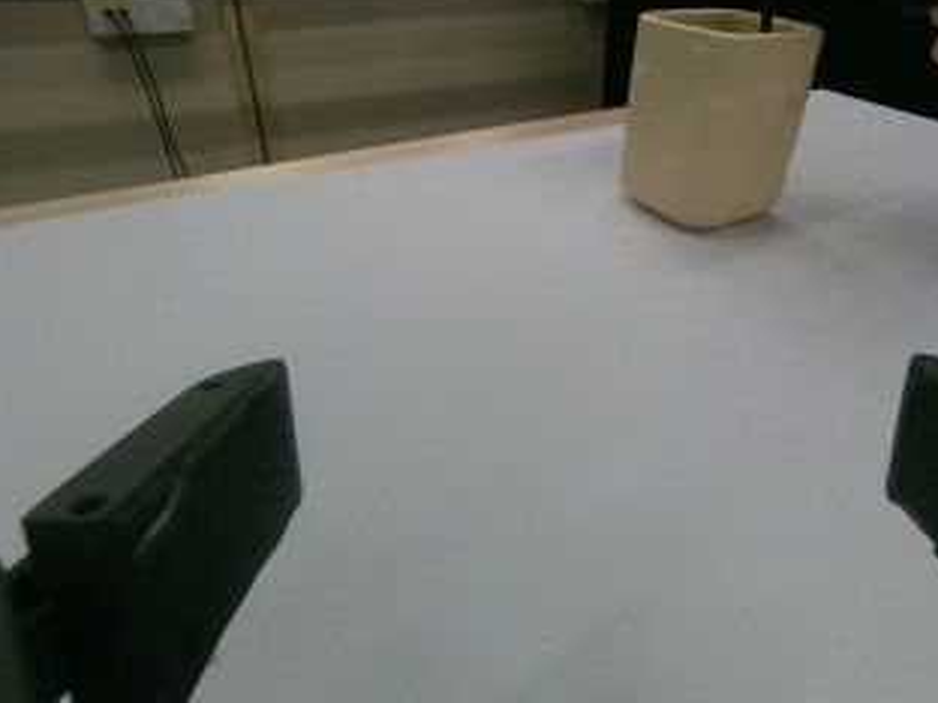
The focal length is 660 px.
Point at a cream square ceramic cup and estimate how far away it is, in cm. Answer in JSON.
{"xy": [723, 76], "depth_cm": 33.0}
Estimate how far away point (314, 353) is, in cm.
27.4
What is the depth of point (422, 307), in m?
0.307
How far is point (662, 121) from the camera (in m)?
0.364
